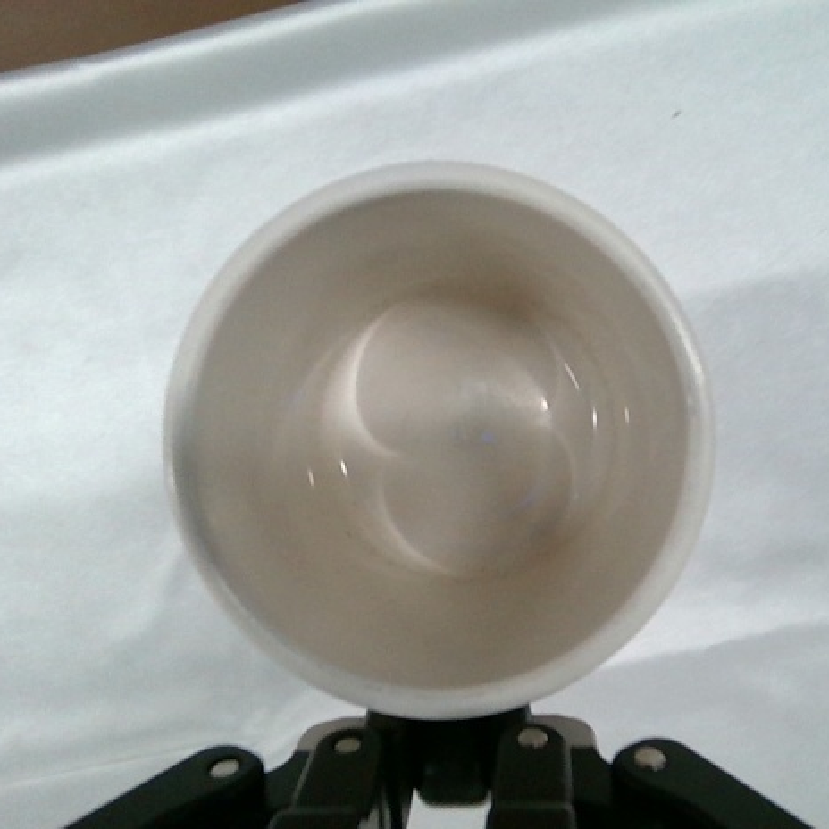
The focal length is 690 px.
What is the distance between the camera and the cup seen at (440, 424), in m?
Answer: approx. 0.189 metres
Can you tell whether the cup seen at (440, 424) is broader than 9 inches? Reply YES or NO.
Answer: NO
